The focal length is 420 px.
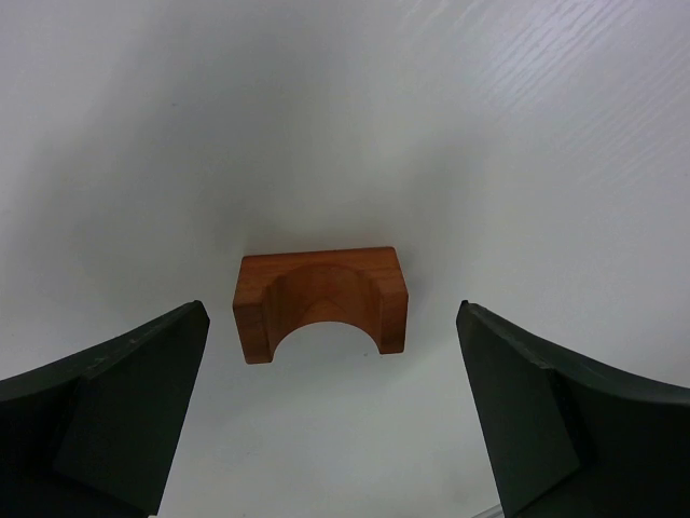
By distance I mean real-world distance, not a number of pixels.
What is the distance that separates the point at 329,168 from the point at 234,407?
0.449 feet

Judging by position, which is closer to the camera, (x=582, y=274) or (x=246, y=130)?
(x=246, y=130)

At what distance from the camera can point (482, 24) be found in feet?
0.41

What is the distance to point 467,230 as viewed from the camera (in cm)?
16.5

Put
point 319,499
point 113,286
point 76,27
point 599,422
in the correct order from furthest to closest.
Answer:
1. point 319,499
2. point 113,286
3. point 76,27
4. point 599,422

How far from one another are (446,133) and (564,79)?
0.04 m

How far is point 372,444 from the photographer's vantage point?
24.5cm

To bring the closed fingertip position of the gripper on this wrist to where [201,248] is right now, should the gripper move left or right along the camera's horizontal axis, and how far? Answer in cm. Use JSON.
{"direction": "left", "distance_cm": 4.9}

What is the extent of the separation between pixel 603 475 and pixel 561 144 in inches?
4.54

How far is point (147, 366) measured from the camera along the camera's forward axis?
0.11 metres

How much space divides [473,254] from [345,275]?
5.4 centimetres

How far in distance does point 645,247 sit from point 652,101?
0.211 feet

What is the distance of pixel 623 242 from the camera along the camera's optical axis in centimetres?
17.5

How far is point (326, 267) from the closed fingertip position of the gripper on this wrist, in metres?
0.02

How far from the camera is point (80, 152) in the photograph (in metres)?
0.14

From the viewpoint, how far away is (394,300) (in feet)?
0.48

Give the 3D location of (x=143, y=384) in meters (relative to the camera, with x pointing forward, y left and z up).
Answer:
(0.105, 0.052, -0.031)

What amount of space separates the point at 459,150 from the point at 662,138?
0.07m

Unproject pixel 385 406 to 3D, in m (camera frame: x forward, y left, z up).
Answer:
(0.225, -0.019, -0.078)

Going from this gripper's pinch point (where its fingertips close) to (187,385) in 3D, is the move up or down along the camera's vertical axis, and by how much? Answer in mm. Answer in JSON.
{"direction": "down", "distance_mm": 21}

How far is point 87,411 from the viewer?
83 millimetres

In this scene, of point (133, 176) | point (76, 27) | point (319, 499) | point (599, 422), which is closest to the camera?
point (599, 422)

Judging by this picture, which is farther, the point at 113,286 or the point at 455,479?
the point at 455,479

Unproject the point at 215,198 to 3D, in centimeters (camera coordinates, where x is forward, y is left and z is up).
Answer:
(14.8, 4.7, 2.2)

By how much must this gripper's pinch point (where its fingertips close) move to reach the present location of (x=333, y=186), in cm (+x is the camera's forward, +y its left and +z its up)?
(0.0, -0.1, 4.4)

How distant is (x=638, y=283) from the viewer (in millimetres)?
189

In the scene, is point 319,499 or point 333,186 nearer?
point 333,186
